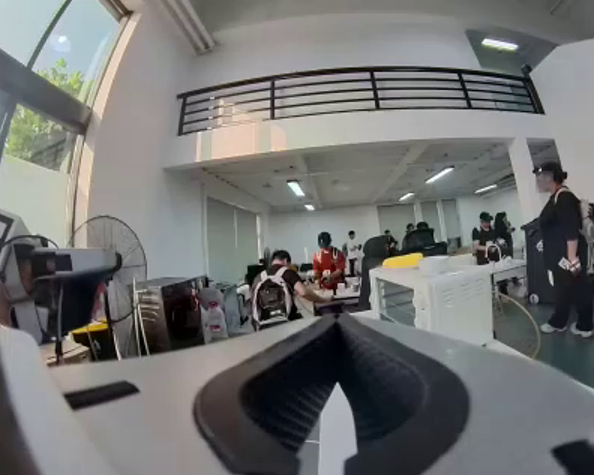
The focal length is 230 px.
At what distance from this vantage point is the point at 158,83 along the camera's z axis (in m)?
2.906

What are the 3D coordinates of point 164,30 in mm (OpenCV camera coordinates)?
(-2444, -3347, 2699)

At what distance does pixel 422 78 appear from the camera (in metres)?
2.669

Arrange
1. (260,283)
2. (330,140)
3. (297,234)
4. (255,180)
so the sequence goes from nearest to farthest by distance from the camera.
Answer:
1. (260,283)
2. (330,140)
3. (255,180)
4. (297,234)

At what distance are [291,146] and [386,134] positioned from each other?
1292 millimetres

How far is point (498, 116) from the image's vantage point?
2276 mm

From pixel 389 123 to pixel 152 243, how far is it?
12.320 feet

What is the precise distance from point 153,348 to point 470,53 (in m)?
6.579

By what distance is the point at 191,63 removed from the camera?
3491mm

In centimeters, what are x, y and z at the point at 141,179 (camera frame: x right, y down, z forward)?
(-220.4, -74.6, 288.0)

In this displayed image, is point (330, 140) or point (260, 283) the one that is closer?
point (260, 283)

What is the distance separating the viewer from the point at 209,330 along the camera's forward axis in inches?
123.76

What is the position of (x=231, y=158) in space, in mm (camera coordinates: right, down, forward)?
(-949, -1101, 3078)

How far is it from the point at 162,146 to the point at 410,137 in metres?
3.748

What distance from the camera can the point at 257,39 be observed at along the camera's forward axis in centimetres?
322.4

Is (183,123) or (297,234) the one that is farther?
(297,234)

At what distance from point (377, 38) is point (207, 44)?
3228 millimetres

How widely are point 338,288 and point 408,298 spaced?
1989mm

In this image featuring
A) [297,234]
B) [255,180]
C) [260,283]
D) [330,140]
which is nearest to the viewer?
[260,283]

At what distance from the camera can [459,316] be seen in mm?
588

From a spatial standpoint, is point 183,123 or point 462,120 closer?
point 462,120

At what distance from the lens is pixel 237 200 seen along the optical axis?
19.016 feet

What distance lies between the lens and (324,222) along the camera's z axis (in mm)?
6605
